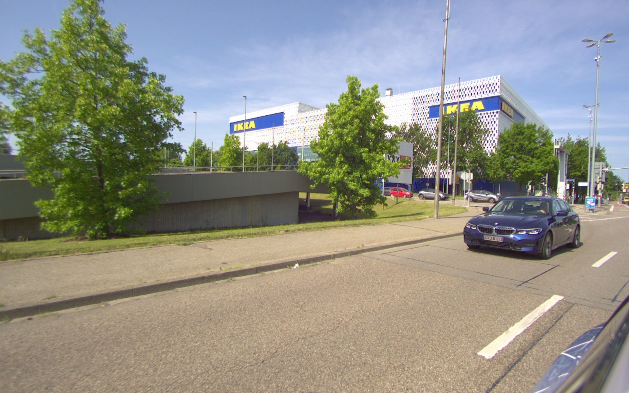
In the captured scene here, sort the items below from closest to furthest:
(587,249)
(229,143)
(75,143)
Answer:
(587,249), (75,143), (229,143)

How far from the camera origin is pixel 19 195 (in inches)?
437

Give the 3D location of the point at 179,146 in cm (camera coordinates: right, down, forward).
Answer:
(-485, -165, 1207)

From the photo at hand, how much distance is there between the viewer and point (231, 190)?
1689cm

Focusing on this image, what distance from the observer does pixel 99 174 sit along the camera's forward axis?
424 inches

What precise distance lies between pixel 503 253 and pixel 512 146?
2646 inches

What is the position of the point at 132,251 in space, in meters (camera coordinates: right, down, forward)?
(-3.59, 1.14, 6.56)

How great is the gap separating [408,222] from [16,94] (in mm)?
13299

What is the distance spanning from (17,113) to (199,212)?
8.65 m

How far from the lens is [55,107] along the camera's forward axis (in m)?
9.27

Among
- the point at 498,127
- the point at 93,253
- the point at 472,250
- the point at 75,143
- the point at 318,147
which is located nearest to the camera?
the point at 93,253

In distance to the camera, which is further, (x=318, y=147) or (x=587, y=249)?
(x=318, y=147)

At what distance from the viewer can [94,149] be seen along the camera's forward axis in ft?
34.2

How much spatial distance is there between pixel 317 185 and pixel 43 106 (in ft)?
47.5

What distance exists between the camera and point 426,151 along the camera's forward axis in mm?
77365

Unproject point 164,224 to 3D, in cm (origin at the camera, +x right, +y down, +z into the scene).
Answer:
(-688, 146, 1532)

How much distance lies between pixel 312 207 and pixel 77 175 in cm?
3022

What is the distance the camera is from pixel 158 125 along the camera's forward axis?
34.8 feet

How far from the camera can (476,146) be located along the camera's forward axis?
223ft

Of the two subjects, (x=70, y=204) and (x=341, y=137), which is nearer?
(x=70, y=204)

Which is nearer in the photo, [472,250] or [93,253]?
[93,253]

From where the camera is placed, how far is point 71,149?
998 centimetres

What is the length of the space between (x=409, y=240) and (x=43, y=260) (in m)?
8.35
